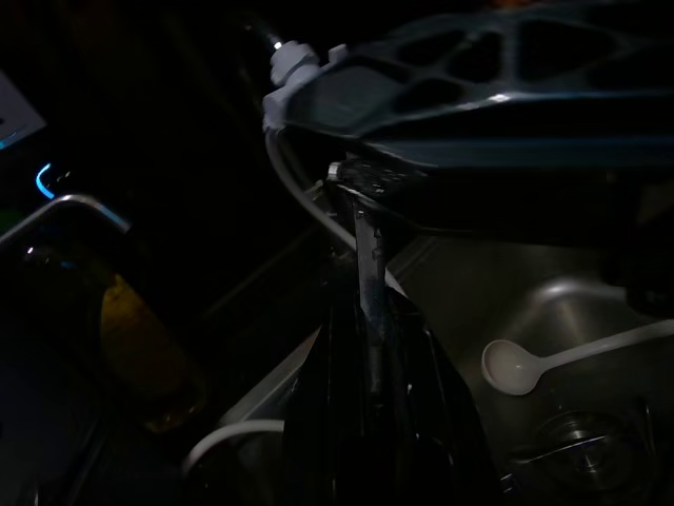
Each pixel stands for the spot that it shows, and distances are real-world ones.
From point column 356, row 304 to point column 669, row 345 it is 56.8 centimetres.
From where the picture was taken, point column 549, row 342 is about 57.0 centimetres away.
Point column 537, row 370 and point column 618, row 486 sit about 15.5 centimetres from each other.
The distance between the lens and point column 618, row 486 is 41.8 centimetres.
